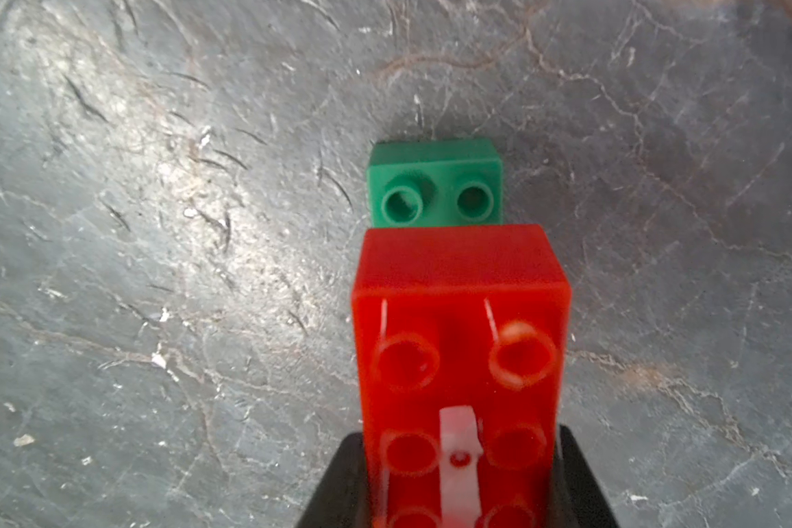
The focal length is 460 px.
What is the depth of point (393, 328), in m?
0.070
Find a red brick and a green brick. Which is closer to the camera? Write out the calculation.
Red brick: at (460, 311), depth ≈ 7.0 cm
Green brick: at (435, 184), depth ≈ 10.8 cm
Depths: 7.0 < 10.8
Answer: red brick
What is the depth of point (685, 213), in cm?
13.7
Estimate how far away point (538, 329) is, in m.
0.070
